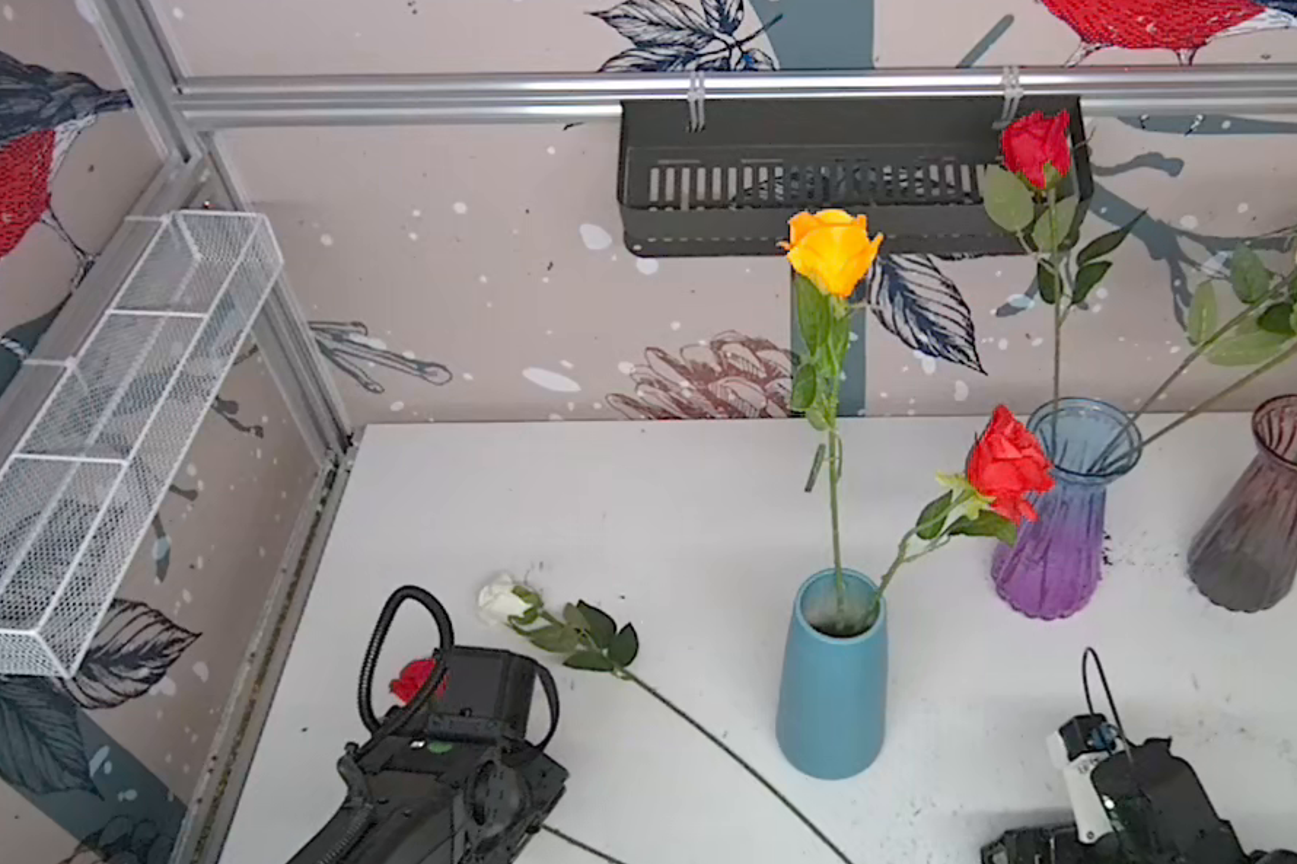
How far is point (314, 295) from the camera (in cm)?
114.8
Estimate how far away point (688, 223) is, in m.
0.958
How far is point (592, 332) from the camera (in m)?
1.198
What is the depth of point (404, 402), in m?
1.275
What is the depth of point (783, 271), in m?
0.743
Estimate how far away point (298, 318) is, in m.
1.171
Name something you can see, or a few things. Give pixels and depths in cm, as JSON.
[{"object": "dark red rose flower", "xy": [1031, 191], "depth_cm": 86.8}, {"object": "teal ceramic vase", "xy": [832, 688], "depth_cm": 85.3}, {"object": "orange rose flower", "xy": [827, 251], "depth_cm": 73.3}, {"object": "smoky pink glass vase", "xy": [1249, 542], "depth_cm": 101.4}, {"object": "black hanging wire basket", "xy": [738, 179], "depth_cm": 110.4}]
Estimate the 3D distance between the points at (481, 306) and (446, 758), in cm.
66.1
